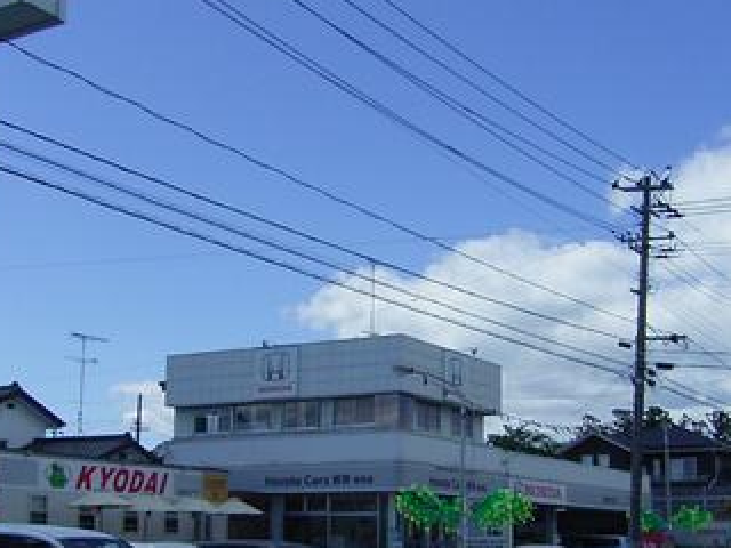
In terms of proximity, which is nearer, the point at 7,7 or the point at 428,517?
the point at 7,7

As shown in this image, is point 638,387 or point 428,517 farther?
point 638,387

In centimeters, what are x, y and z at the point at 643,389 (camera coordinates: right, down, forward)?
(816, 341, 3729)

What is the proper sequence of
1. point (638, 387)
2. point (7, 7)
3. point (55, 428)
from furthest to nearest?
1. point (55, 428)
2. point (638, 387)
3. point (7, 7)

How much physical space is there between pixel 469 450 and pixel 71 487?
15928 millimetres

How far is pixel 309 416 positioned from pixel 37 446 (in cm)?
1103

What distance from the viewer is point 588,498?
171ft

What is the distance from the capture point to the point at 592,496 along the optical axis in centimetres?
5277

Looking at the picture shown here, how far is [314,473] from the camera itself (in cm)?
4141

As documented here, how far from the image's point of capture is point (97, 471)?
113 ft

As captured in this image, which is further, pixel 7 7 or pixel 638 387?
pixel 638 387

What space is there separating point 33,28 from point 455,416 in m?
29.2

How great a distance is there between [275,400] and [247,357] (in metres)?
2.26

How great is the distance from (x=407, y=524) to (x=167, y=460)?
434 inches

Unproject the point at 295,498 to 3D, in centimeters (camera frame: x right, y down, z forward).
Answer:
(-241, 777, 4325)

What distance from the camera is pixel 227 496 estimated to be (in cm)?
3967

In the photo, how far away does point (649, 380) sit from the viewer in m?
37.9

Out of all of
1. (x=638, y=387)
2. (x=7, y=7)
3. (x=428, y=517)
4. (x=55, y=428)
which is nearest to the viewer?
(x=7, y=7)

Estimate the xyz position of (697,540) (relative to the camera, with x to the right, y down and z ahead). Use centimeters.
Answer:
(1293, 1037, 4911)

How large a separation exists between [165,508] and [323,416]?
41.3 feet

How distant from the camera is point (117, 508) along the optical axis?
33.9 metres

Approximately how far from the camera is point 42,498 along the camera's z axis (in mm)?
32968

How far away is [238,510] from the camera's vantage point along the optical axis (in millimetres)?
37063
